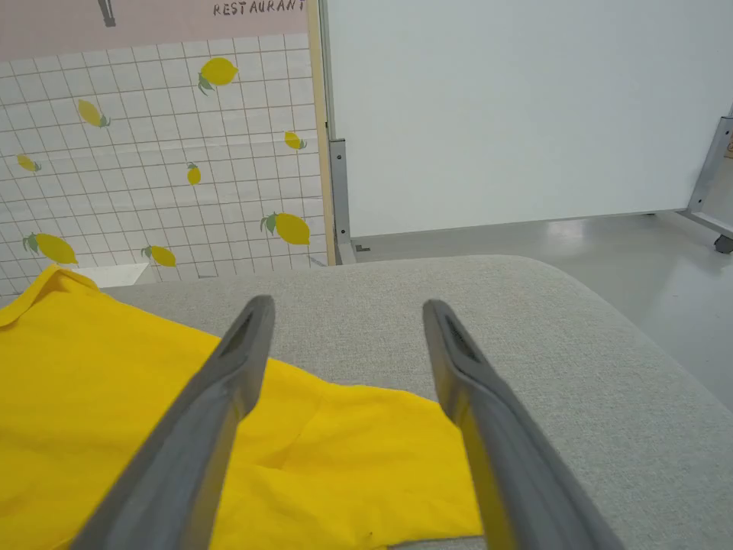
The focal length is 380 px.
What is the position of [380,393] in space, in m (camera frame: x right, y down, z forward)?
(0.010, 0.080, 0.258)

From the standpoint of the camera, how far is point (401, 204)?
3.695ft

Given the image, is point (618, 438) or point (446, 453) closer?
point (446, 453)

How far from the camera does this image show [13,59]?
0.65 m

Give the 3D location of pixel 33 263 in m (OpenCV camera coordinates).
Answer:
(-0.834, -0.028, 0.868)

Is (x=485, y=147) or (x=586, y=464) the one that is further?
(x=485, y=147)

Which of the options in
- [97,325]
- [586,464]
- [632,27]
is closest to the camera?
[586,464]

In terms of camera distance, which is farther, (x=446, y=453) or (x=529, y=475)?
(x=446, y=453)

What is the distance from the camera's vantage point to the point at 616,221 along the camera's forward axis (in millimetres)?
1324

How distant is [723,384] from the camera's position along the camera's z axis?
0.74 meters

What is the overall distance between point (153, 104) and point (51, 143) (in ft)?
0.81

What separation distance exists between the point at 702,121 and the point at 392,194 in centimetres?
90.5

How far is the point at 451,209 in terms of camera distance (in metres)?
1.16

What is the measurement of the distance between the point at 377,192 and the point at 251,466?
94.8cm

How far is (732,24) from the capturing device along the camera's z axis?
98.4 centimetres

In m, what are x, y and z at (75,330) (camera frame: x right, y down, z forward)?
(-0.266, 0.051, 0.323)

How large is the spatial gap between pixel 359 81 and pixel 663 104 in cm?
84.8

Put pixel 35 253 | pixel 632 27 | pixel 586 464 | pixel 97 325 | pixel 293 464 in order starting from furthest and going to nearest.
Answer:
1. pixel 632 27
2. pixel 35 253
3. pixel 97 325
4. pixel 586 464
5. pixel 293 464

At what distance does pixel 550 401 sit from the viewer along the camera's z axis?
0.29 metres

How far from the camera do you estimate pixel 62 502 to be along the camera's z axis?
0.665 ft

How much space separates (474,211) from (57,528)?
1.15 meters

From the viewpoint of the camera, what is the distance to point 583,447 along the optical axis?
25.6 cm

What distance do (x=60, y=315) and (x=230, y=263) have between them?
2.043 feet
